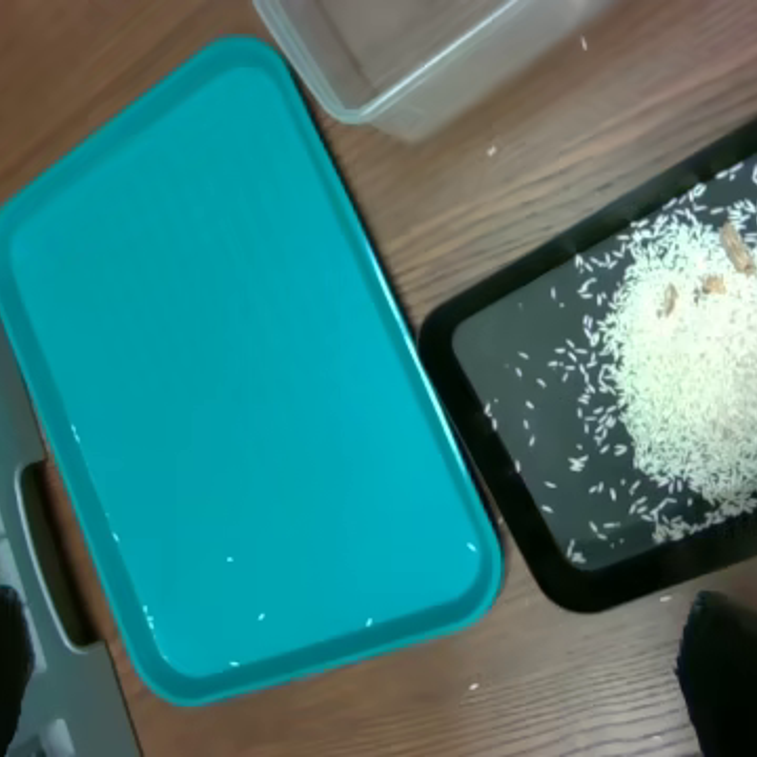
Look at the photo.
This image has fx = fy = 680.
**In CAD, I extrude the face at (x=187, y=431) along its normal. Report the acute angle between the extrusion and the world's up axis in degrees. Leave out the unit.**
0

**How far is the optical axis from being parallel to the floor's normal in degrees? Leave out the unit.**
21

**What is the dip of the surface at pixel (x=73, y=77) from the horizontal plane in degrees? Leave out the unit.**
0

